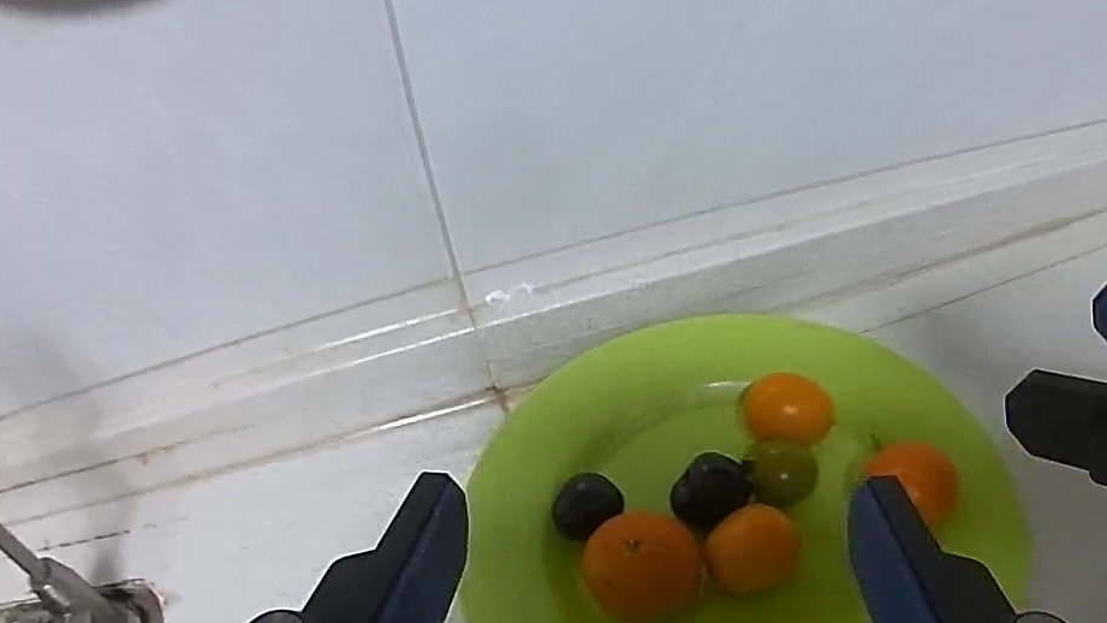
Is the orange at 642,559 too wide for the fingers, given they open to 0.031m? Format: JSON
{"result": true}
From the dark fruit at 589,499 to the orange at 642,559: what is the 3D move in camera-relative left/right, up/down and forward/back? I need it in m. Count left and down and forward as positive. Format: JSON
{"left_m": -0.020, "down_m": 0.014, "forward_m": -0.027}
